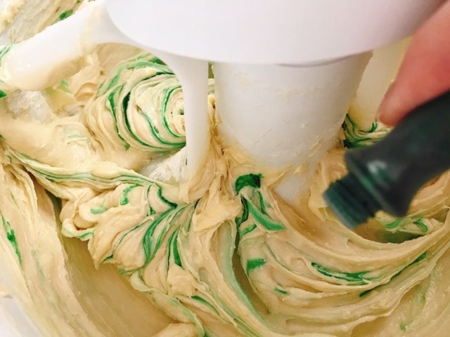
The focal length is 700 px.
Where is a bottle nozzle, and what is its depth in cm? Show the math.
Pixel: (351, 201)
Edges: (332, 183), (368, 217)
Apparent span = sqrt((368 - 332)^2 + (217 - 183)^2) = 50 px
Actual span ≈ 1.4 cm
Depth = focal length * actual span / apparent span = 700 * 1.4 / 50 = 19.6 cm
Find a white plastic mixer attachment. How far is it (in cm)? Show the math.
Pixel: (285, 111)
Edges: (219, 127), (353, 95)
Apparent span = sqrt((353 - 219)^2 + (127 - 95)^2) = 138 px
Actual span ≈ 5.5 cm
Depth = focal length * actual span / apparent span = 700 * 5.5 / 138 = 27.9 cm
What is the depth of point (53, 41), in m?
0.279
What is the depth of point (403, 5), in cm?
21.2
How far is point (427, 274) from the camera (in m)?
0.354
